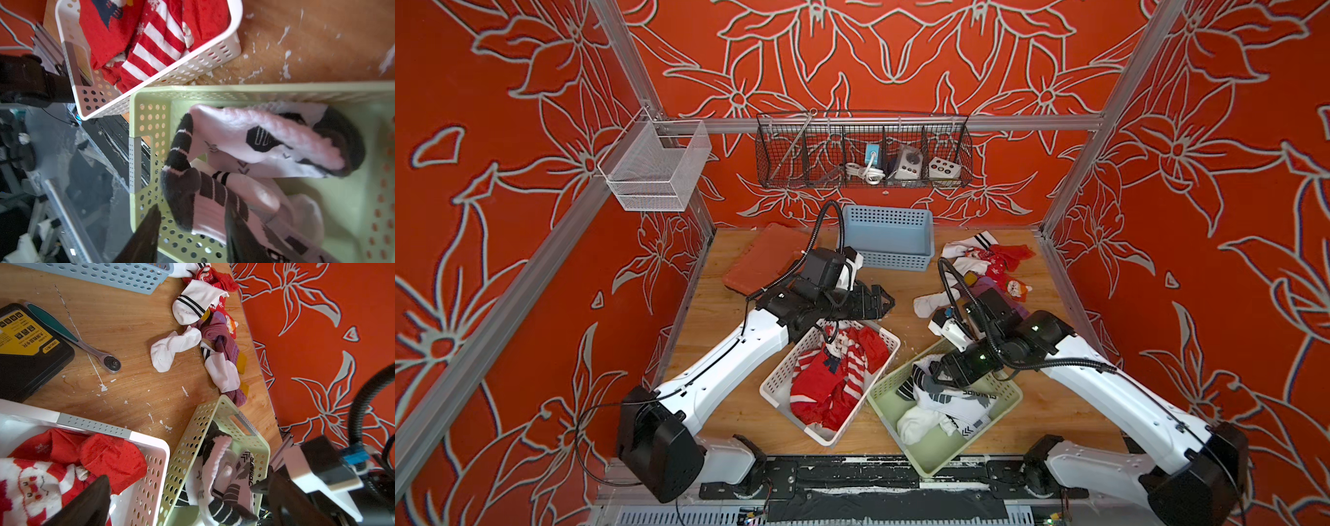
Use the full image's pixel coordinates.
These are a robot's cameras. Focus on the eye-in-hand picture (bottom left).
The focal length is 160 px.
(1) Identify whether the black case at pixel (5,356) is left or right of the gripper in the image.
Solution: left
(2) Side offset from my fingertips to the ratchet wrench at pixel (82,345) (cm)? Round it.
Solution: 17 cm left
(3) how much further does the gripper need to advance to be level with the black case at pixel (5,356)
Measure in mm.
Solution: 131 mm
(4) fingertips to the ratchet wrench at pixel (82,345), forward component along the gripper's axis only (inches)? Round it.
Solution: 8 in
